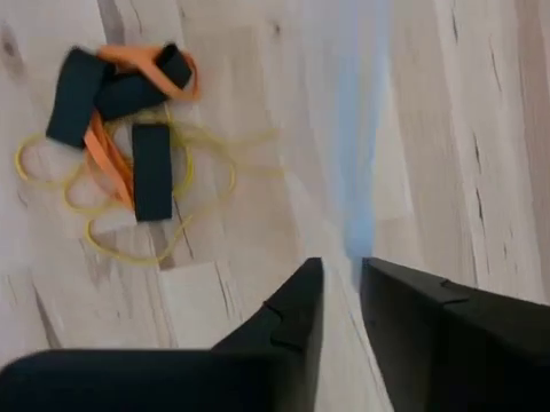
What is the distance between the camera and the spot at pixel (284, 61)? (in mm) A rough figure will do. 239 millimeters.
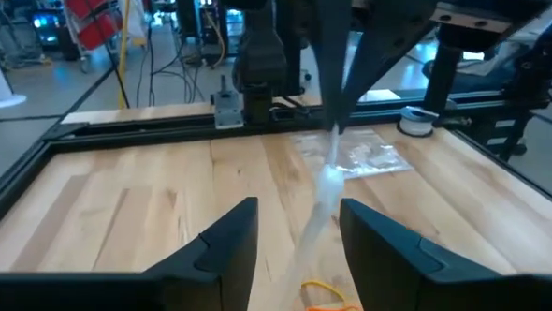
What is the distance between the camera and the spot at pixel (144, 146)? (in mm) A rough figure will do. 538 millimeters.
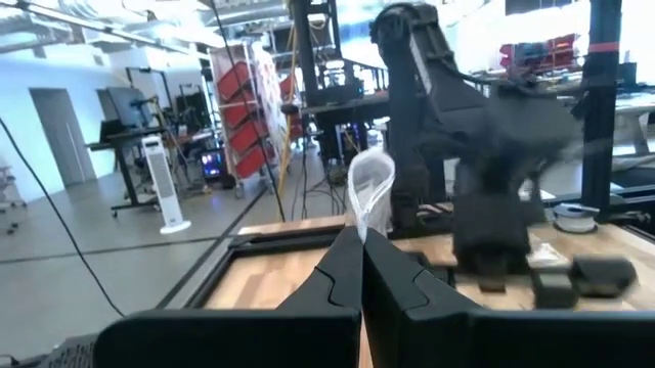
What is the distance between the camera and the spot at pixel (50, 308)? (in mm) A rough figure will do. 2129 millimeters.
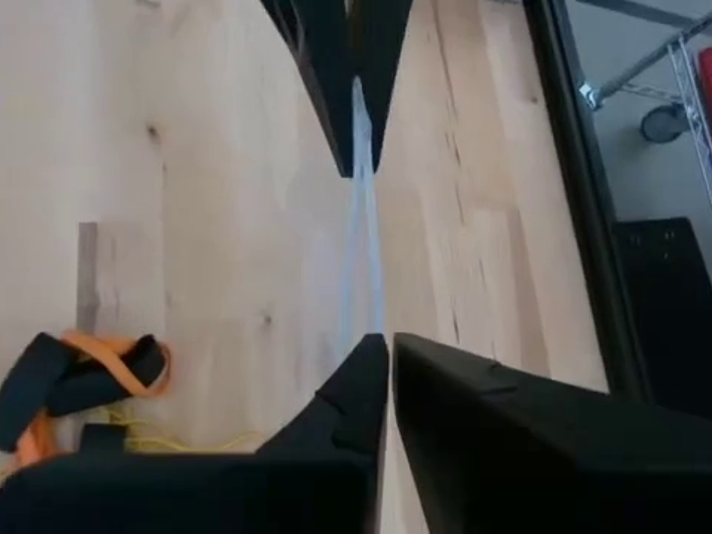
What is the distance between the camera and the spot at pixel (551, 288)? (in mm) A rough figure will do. 371 millimeters.
